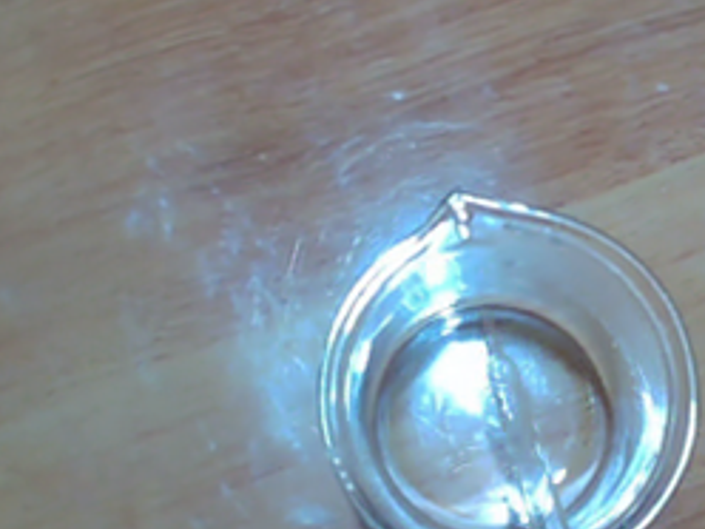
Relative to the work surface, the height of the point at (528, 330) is 0 cm.
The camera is 33 cm above the work surface.
